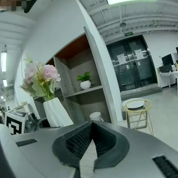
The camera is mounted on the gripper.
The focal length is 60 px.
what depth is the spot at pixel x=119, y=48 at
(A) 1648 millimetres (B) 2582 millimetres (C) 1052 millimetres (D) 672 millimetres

B

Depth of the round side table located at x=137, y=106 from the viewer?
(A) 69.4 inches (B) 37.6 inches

B

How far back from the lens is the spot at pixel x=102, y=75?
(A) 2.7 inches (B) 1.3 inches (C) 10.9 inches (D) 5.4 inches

C

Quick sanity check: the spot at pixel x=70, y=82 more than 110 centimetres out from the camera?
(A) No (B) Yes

A

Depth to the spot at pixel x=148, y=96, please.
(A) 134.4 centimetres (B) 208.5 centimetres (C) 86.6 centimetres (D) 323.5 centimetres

B

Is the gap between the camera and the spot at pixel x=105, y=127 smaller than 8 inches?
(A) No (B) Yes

B

